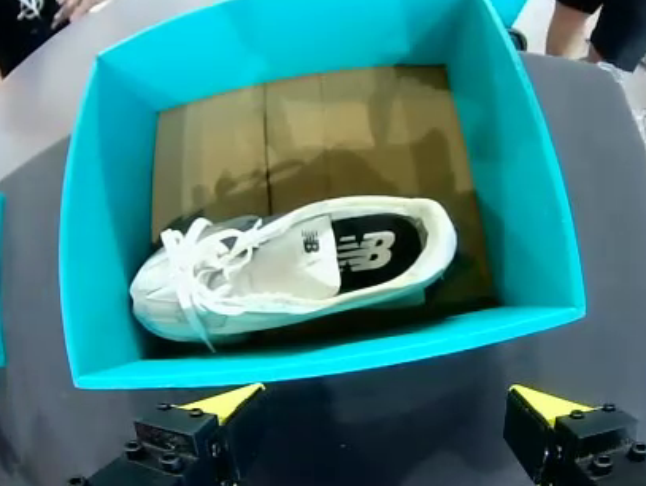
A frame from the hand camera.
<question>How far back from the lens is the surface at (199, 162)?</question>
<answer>The image puts the surface at (199, 162) at a depth of 0.349m.</answer>
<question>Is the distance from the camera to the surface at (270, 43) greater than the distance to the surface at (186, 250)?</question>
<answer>yes</answer>
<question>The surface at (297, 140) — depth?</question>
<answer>From the lens, the surface at (297, 140) is about 0.342m away.</answer>
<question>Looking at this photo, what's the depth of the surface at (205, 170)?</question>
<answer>The surface at (205, 170) lies at roughly 0.346m from the camera.</answer>
